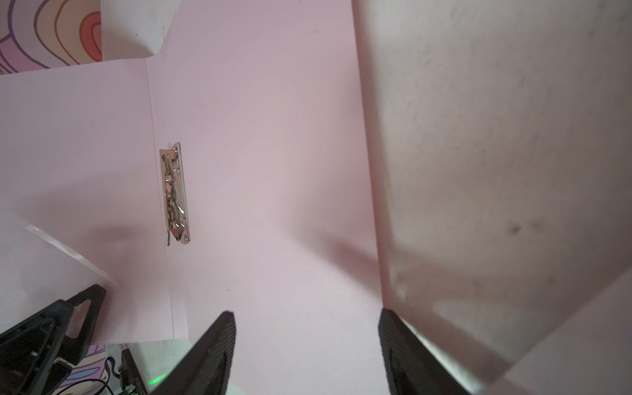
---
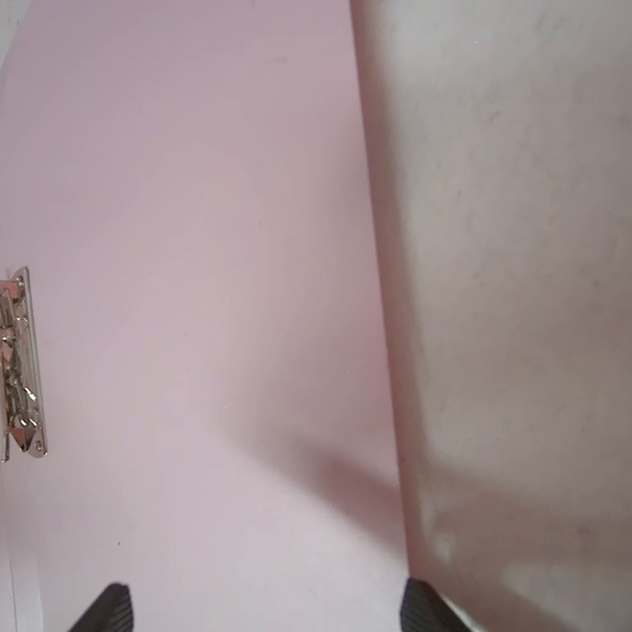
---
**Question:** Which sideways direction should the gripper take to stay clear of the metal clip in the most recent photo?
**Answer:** right

